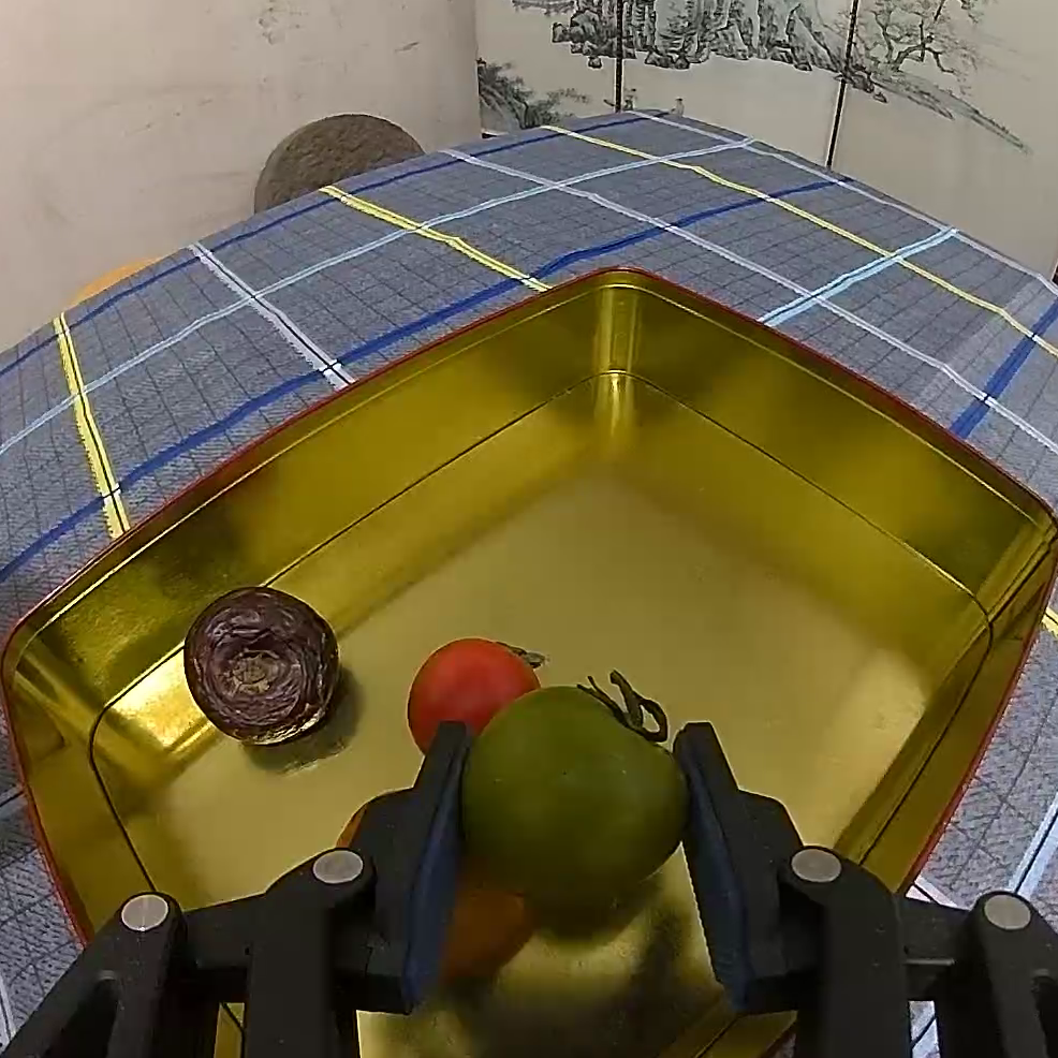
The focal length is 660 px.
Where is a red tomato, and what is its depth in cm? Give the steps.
Pixel: (464, 687)
Edge pixels: (409, 729), (512, 649)
Size in the image = √((512 - 409)² + (729 - 649)²) = 130 px
Real size ≈ 3.0 cm
Depth = focal length × real size / size in the image = 660 × 3.0 / 130 = 15.2 cm
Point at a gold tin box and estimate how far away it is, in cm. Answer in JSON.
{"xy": [892, 412], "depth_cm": 17.4}
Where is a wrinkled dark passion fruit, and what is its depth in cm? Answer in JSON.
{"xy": [262, 665], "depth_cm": 14.5}
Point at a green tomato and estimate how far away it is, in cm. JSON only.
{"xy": [571, 794], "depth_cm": 9.0}
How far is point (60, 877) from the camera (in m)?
0.087
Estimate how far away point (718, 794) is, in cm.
9.2
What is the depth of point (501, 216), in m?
0.359
